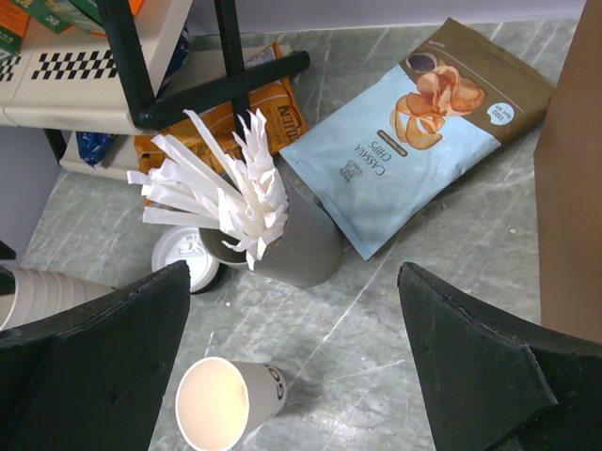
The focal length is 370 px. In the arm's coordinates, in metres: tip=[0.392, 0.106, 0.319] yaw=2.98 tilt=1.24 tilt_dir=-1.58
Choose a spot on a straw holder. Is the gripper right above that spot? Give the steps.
Straw holder: at (301, 244)
Where the gripper would land: (415, 321)
Error right in the picture ≈ -0.086 m
Error up in the picture ≈ 0.068 m
Picture right, in the arm's axes = (cos(yaw), sin(yaw)) = (cos(2.98), sin(2.98)) = (-0.987, 0.161)
Picture up, in the arm's axes = (-sin(yaw), cos(yaw)) = (-0.161, -0.987)
Move = error right * picture right + error up * picture up = -0.086 * (-0.987, 0.161) + 0.068 * (-0.161, -0.987) = (0.074, -0.081) m
New position = tip + move = (0.392, 0.106) + (0.074, -0.081) = (0.466, 0.025) m
Length of the move = sqrt(0.074^2 + (-0.081)^2) = 0.110 m
Lined up (within 0.02 m)? 0.110 >= 0.02, so no
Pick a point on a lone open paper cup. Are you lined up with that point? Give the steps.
Lone open paper cup: at (221, 404)
Where the gripper would land: (415, 321)
Error right in the picture ≈ -0.208 m
Error up in the picture ≈ -0.090 m
Picture right, in the arm's axes = (cos(yaw), sin(yaw)) = (cos(2.98), sin(2.98)) = (-0.987, 0.161)
Picture up, in the arm's axes = (-sin(yaw), cos(yaw)) = (-0.161, -0.987)
Move = error right * picture right + error up * picture up = -0.208 * (-0.987, 0.161) + (-0.090) * (-0.161, -0.987) = (0.220, 0.055) m
New position = tip + move = (0.392, 0.106) + (0.220, 0.055) = (0.612, 0.161) m
Length of the move = sqrt(0.220^2 + 0.055^2) = 0.227 m
Lined up (within 0.02 m)? 0.227 >= 0.02, so no
